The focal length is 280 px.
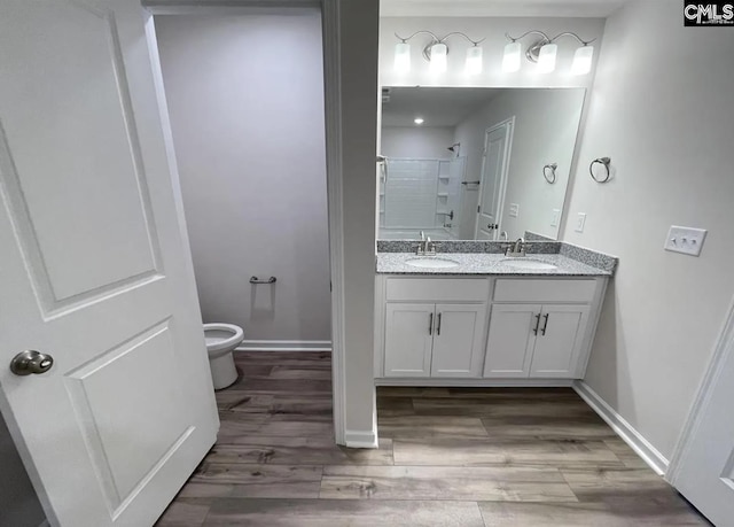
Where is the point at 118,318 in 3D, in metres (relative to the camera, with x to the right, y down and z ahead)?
(-0.86, 0.19, 0.98)

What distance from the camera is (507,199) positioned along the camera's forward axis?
2129 mm

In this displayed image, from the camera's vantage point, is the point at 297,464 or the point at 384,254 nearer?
the point at 297,464

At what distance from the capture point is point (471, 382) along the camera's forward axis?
1997 millimetres

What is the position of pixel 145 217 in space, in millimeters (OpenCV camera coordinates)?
(-840, -174, 1071)

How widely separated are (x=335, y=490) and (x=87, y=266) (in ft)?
4.39

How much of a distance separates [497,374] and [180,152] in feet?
8.87

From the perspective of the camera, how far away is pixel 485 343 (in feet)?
6.09

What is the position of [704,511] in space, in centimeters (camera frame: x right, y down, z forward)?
(145, 106, 121)

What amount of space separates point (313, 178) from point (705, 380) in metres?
2.33

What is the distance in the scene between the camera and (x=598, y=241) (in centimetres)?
183

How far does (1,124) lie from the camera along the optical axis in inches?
26.8

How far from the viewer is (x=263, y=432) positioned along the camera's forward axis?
163 cm

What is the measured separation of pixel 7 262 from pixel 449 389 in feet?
7.02

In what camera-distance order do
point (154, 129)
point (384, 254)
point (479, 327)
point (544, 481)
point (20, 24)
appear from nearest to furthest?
1. point (20, 24)
2. point (154, 129)
3. point (544, 481)
4. point (479, 327)
5. point (384, 254)

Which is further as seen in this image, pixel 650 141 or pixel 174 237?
pixel 650 141

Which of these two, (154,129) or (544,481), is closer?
(154,129)

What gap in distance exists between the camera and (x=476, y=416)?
1752 millimetres

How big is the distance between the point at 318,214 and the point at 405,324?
1031mm

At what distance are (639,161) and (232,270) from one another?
2.73 meters

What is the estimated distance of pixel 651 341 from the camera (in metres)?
1.47

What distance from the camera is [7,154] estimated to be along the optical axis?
695mm

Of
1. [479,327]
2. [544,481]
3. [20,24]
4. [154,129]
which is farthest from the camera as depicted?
[479,327]
